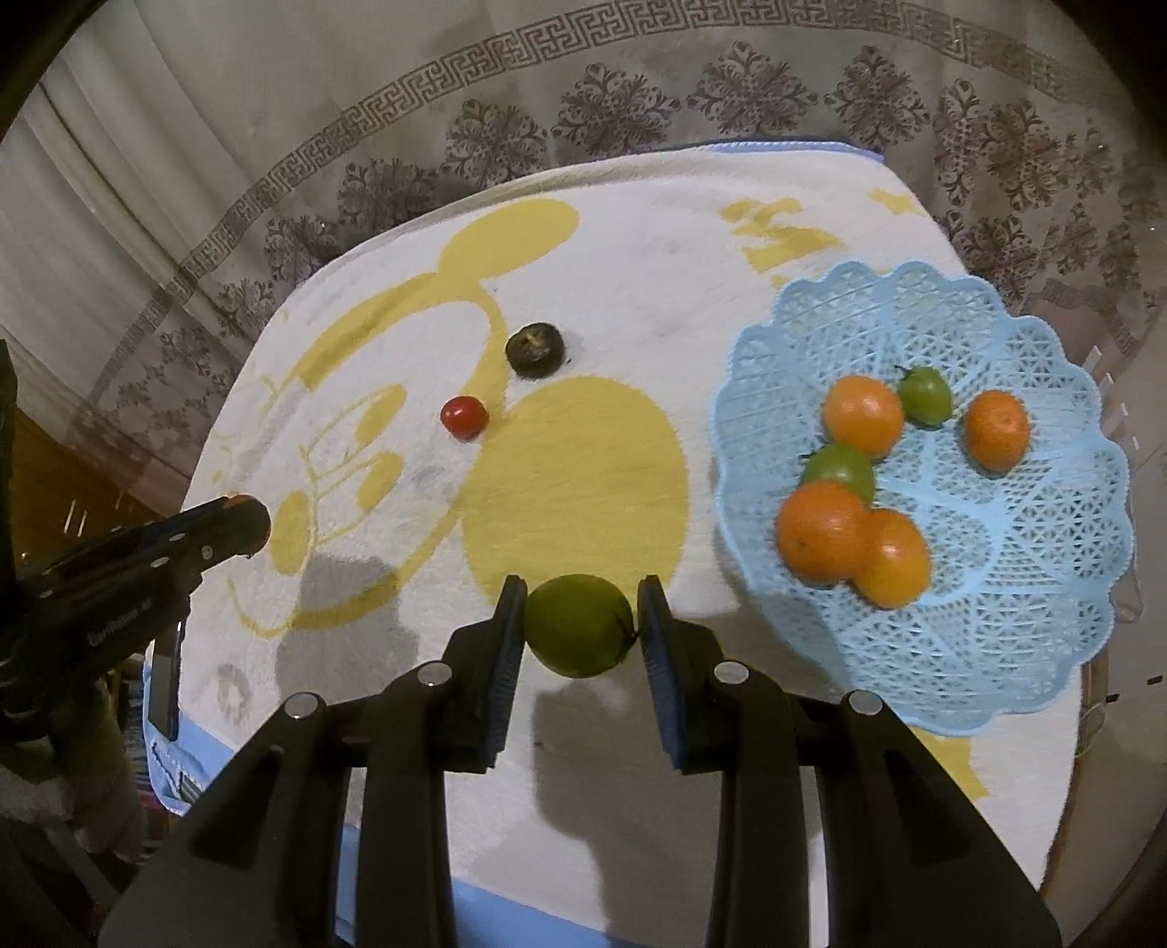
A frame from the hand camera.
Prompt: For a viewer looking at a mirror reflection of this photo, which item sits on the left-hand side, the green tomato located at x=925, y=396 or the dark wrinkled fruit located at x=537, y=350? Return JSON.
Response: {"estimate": "the green tomato"}

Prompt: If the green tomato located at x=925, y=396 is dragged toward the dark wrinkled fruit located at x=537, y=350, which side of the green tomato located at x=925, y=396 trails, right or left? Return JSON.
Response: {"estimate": "right"}

